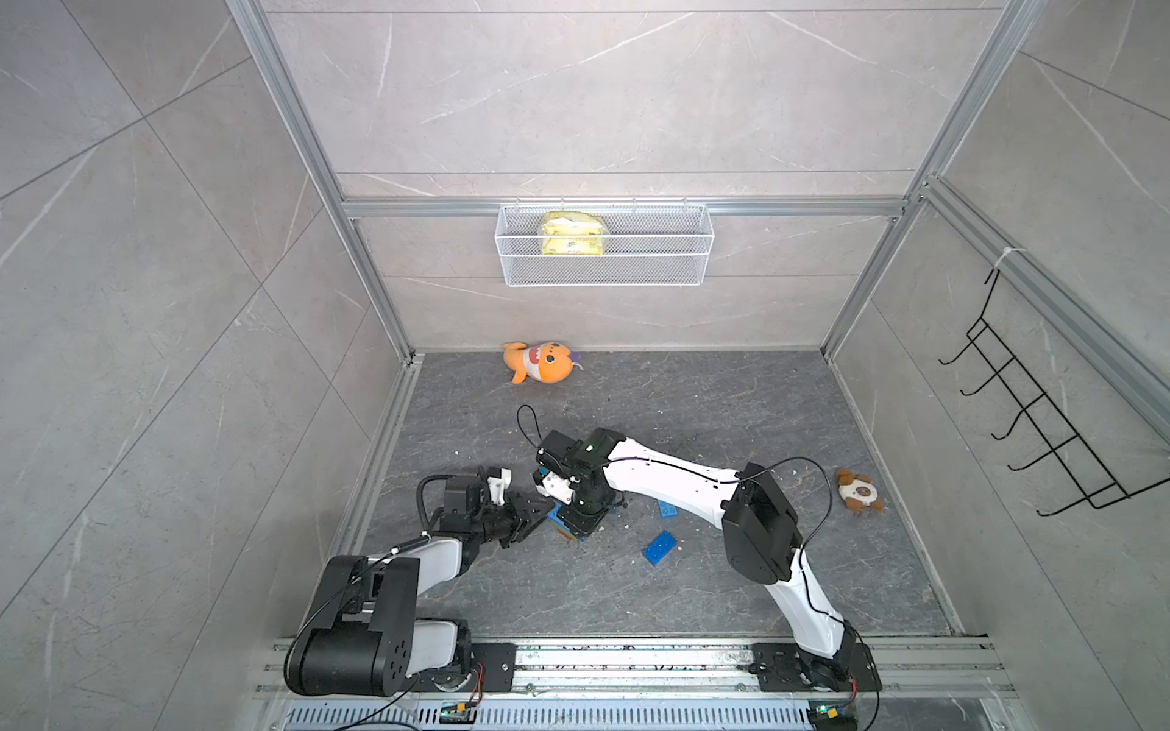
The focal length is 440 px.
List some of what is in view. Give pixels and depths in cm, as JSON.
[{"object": "aluminium mounting rail", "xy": [573, 661], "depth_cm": 77.4}, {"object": "blue lego brick", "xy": [660, 546], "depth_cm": 86.8}, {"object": "orange plush fish toy", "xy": [550, 363], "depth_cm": 108.5}]
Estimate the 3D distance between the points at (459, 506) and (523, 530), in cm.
14.0
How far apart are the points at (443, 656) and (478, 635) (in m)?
0.192
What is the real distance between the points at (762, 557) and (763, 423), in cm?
61.8
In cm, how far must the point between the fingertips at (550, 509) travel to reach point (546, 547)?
7.8
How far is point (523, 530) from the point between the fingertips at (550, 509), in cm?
8.9
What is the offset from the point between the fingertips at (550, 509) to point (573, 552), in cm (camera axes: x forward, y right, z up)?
-0.2, 4.6, -8.4
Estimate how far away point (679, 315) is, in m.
1.190
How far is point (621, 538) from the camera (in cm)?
90.1
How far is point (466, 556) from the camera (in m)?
0.682
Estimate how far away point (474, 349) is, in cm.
125.0
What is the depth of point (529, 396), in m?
1.134
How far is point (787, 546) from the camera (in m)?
0.551
